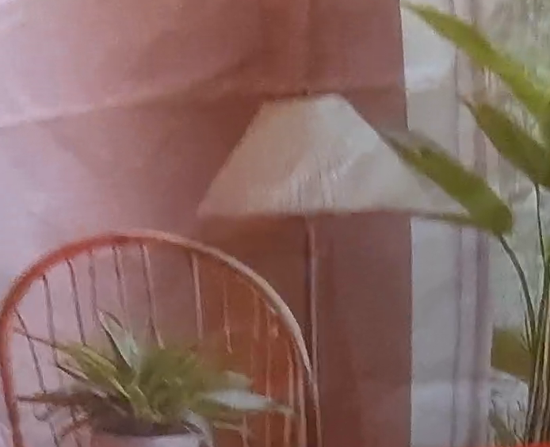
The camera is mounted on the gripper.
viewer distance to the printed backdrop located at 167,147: 24.3 in
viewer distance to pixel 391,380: 25.0 in
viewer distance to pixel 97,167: 24.8 in
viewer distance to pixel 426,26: 22.3 in
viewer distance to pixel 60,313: 26.2 in
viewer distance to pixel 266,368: 25.5 in
